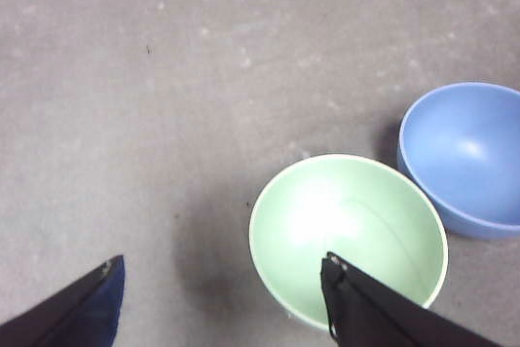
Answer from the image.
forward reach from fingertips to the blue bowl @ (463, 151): 317 mm
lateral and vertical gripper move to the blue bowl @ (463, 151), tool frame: Right 242 mm and down 60 mm
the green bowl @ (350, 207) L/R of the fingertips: Right
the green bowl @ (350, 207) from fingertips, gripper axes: Right 116 mm, down 96 mm and forward 259 mm
